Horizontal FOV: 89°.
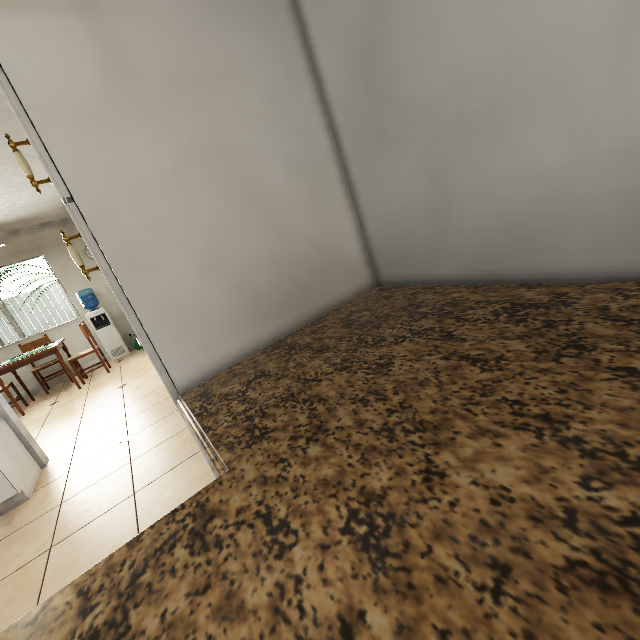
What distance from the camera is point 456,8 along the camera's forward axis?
1.989ft

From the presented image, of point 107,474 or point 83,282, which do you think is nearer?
point 107,474

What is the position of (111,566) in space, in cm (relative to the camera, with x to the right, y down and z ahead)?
(-23.8, 28.1, 36.9)

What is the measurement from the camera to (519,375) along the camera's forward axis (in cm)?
43.8

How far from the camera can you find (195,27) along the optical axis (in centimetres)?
76.0

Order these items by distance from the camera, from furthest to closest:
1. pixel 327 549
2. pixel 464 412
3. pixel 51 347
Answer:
pixel 51 347, pixel 464 412, pixel 327 549

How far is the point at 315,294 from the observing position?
3.267 ft

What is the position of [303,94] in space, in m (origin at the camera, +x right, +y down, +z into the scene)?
(-0.047, -0.643, 0.922)

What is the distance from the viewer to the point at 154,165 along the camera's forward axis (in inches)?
29.00

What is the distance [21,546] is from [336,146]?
280.7 cm

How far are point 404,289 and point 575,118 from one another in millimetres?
522

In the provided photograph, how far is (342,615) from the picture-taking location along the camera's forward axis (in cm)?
24.9

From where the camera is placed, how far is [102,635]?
0.977 feet

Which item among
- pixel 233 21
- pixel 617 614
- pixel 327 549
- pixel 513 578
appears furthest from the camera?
pixel 233 21

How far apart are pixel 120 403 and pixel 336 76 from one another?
13.215ft

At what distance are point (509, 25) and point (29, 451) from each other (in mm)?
3937

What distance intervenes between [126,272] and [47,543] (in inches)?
85.21

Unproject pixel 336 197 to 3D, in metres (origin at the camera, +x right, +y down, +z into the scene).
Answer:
(0.052, -0.383, 1.010)

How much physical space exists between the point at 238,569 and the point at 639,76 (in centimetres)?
82.2

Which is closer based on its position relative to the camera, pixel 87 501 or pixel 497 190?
pixel 497 190

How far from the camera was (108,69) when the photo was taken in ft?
2.224

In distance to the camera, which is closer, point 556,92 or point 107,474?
point 556,92

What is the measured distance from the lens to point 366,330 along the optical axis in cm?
76.9
